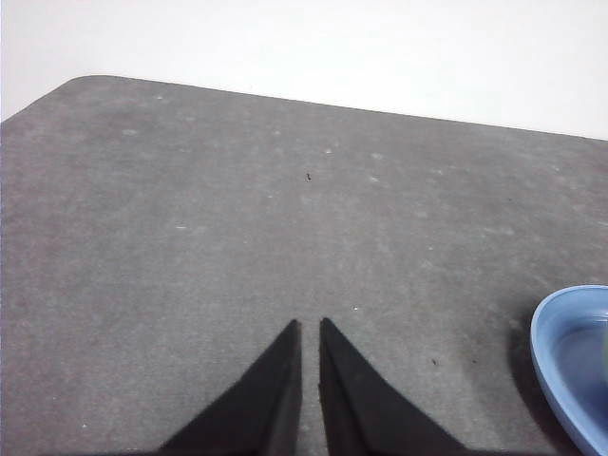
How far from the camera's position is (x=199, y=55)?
0.66 m

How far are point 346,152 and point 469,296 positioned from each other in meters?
0.27

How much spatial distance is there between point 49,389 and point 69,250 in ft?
0.40

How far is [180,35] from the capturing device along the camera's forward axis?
2.120 feet

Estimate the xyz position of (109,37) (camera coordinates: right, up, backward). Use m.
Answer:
(-0.297, 0.283, -0.640)

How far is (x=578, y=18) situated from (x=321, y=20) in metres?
0.39

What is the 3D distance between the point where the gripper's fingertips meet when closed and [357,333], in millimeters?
176

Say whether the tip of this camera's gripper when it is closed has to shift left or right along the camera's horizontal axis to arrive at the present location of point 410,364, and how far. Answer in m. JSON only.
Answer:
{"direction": "right", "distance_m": 0.063}

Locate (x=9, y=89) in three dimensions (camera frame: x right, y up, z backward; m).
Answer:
(-0.467, 0.215, -0.668)

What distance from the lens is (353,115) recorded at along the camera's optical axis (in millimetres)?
693

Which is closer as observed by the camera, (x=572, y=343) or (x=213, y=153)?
(x=572, y=343)

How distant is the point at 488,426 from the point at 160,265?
241mm

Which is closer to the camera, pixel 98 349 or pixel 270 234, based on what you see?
pixel 98 349

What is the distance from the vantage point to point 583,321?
32.3 cm

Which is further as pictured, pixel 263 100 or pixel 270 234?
pixel 263 100

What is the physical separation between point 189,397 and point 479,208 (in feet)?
1.21

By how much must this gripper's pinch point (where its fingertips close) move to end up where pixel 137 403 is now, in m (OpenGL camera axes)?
(-0.092, -0.062, -0.105)

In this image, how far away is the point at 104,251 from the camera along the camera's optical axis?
326 mm

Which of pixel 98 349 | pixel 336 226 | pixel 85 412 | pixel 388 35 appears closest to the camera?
pixel 85 412

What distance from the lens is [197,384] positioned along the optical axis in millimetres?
243

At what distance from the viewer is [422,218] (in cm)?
44.0

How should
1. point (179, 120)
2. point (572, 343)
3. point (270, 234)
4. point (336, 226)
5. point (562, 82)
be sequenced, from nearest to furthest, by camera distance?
point (572, 343), point (270, 234), point (336, 226), point (179, 120), point (562, 82)

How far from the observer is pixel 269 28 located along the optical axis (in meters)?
0.65

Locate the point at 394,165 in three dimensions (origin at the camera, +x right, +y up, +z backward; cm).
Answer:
(10.5, 7.9, -54.3)

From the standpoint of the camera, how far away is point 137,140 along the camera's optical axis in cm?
49.5

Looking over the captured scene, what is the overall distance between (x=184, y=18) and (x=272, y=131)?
0.743 feet

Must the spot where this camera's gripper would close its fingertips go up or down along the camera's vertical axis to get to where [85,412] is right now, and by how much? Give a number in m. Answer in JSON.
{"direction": "down", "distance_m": 0.064}
